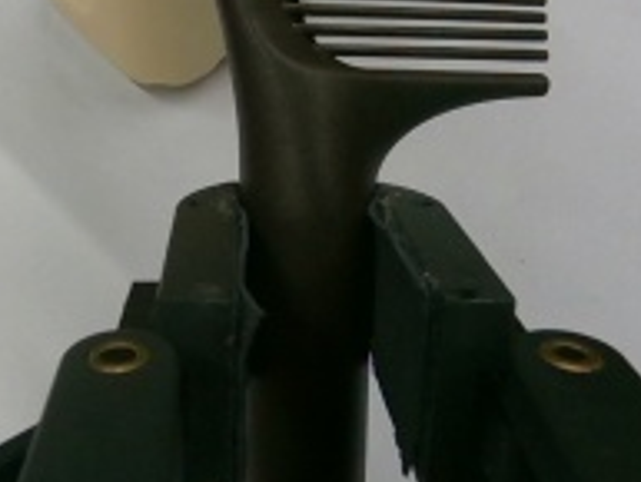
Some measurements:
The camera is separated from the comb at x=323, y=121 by 79 mm.
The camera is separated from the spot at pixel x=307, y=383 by 89 mm.
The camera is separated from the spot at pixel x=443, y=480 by 78 mm.
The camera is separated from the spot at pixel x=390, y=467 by 197 mm.
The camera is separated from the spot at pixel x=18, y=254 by 210 mm.
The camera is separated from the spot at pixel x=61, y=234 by 214 mm.
